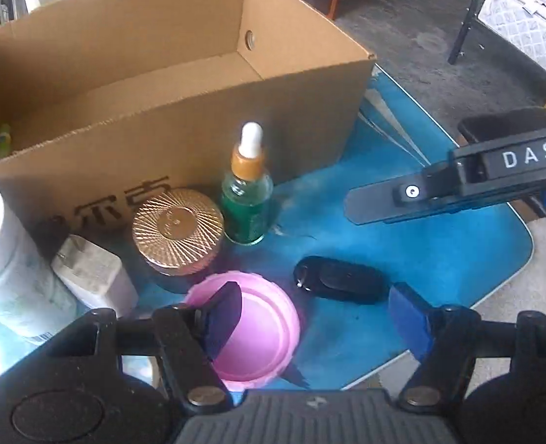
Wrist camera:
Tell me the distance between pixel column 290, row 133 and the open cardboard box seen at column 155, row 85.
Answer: Around 20cm.
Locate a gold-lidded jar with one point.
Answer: column 177, row 232
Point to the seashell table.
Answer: I can't see the seashell table here.
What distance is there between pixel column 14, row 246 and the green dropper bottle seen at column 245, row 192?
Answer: Around 14cm.
